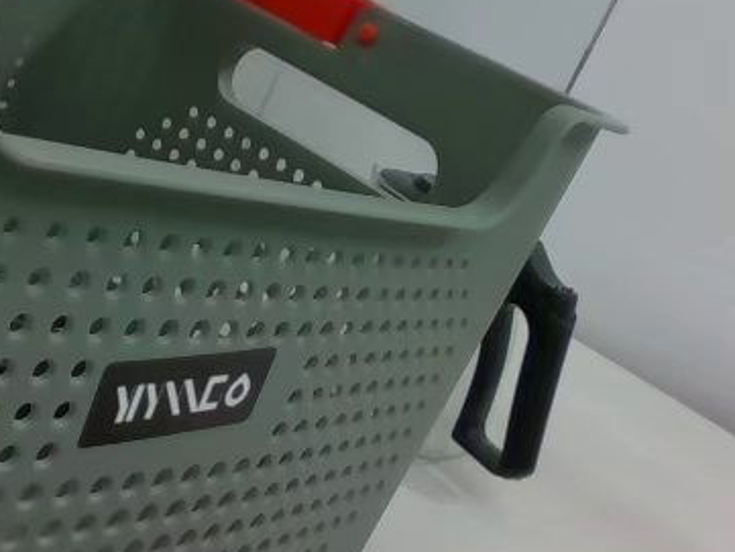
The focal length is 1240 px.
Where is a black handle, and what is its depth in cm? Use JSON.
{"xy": [540, 296], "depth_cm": 55.7}
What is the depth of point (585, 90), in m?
0.976
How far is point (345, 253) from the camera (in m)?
0.308
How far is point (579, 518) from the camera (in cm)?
62.5
